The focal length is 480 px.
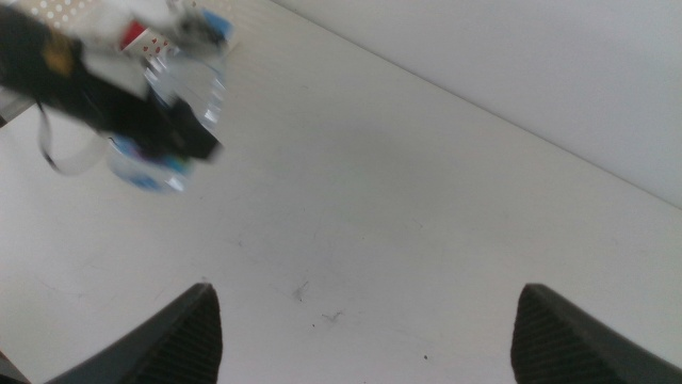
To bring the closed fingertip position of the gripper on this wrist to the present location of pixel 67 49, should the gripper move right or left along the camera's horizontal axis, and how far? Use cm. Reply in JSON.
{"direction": "left", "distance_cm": 18.7}

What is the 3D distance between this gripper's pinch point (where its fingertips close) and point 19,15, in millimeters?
305

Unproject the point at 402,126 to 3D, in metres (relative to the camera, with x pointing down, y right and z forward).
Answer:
(-0.094, 0.089, 0.699)

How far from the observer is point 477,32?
62.8cm

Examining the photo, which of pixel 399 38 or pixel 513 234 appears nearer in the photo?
pixel 513 234

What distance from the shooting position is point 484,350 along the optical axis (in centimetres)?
52.4

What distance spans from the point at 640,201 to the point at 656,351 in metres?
0.196

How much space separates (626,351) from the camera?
8.4 centimetres

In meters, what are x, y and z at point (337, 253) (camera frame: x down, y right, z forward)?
(0.076, -0.004, 0.586)

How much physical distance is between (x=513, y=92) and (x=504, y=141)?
0.068 m

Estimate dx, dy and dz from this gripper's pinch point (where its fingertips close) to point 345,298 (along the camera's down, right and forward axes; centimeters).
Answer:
(9.2, -0.1, 43.7)

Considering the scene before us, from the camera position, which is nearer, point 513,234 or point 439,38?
point 513,234

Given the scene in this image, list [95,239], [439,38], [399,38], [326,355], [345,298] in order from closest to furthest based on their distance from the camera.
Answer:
[326,355], [345,298], [95,239], [439,38], [399,38]

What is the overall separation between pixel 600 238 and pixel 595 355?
582mm

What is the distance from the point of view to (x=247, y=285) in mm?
563

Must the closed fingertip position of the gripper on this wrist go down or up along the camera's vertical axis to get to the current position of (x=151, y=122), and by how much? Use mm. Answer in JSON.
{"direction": "up", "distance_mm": 83}

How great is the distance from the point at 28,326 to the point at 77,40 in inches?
14.47

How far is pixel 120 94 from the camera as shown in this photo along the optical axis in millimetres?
356

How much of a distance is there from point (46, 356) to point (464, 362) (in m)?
0.449

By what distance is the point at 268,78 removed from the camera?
729 millimetres

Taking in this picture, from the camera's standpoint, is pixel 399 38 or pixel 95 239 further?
pixel 399 38

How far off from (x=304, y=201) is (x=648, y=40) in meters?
0.420

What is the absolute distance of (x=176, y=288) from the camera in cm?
56.0

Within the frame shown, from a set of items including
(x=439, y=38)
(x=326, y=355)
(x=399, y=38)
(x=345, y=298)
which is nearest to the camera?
(x=326, y=355)

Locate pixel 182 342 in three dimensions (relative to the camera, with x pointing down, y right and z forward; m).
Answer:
(0.030, -0.031, 0.095)

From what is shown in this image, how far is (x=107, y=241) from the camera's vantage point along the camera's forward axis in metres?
0.590

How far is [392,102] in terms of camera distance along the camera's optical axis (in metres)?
0.720
